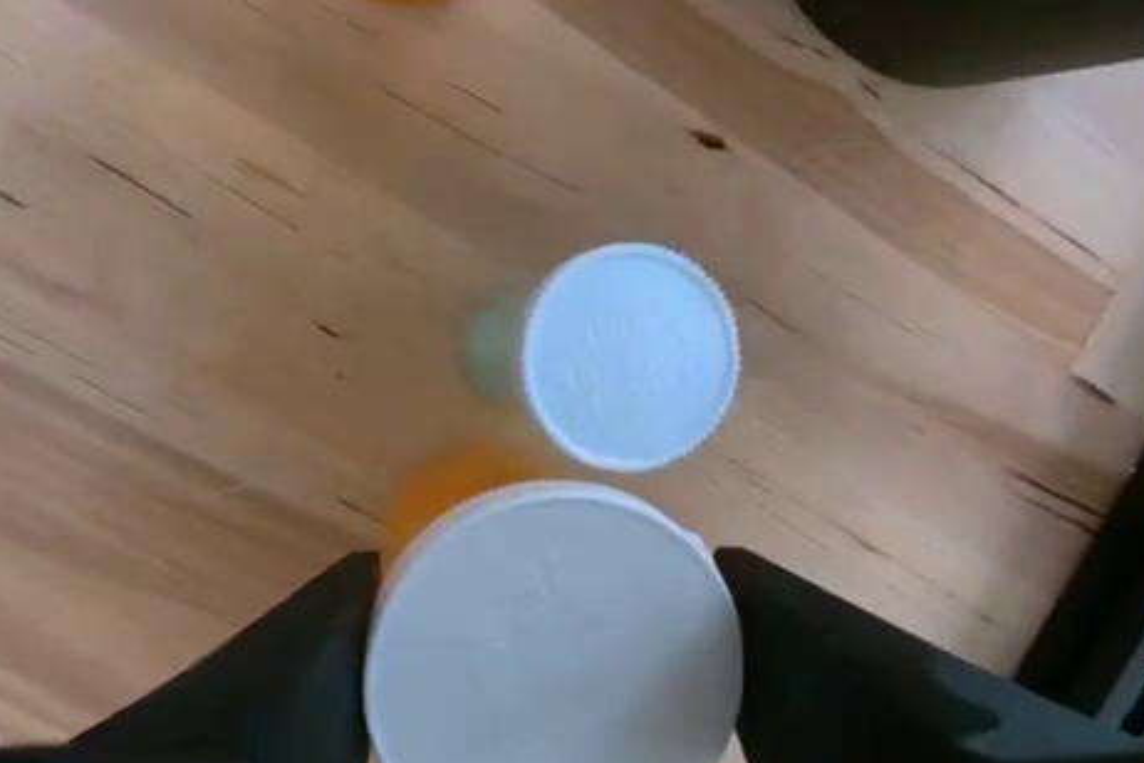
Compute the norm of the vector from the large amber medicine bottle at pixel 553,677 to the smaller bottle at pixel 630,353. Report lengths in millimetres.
Around 38 mm.

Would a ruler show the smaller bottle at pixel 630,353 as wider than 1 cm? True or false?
True

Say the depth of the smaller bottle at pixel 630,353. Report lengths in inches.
Around 3.7 in.

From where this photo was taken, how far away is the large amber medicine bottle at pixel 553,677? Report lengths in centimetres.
Depth: 8.8 cm.

